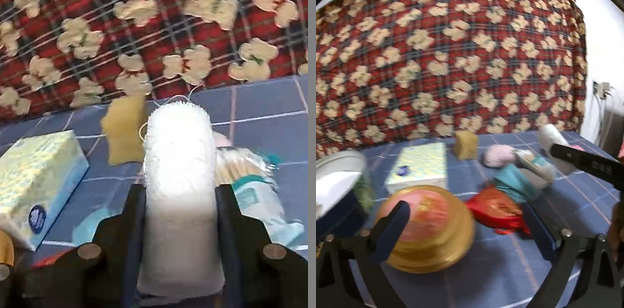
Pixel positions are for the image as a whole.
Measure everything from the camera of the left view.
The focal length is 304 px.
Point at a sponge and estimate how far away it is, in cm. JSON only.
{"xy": [123, 138], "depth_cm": 31.1}
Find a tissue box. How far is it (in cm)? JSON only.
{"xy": [27, 185], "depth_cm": 24.4}
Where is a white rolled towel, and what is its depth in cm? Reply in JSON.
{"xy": [179, 170], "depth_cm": 11.3}
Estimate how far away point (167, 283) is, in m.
0.096
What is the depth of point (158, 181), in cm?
11.2
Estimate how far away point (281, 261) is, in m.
0.072
